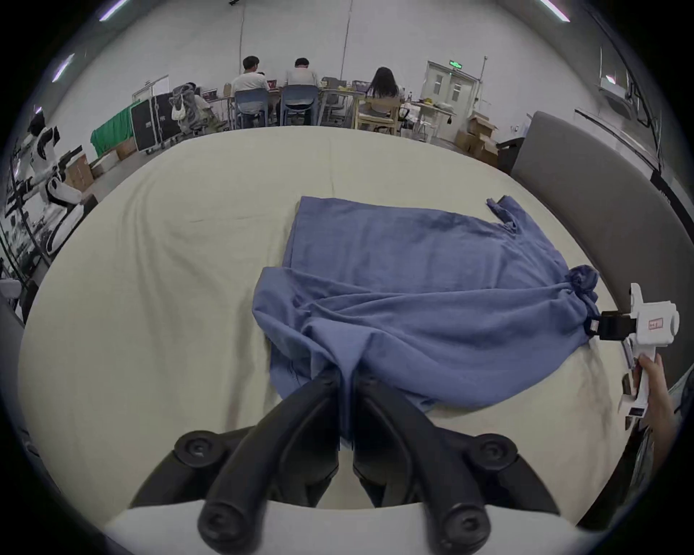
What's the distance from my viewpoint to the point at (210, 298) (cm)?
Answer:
Roughly 19.2 centimetres.
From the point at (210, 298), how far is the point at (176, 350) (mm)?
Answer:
Just about 68 millimetres.
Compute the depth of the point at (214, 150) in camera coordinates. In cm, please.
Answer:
I'd estimate 54.3 centimetres.
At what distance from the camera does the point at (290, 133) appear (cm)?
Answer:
About 70.8 centimetres from the camera.
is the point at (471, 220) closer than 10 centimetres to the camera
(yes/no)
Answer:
no
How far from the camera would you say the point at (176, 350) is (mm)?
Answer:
Close to 149 millimetres.
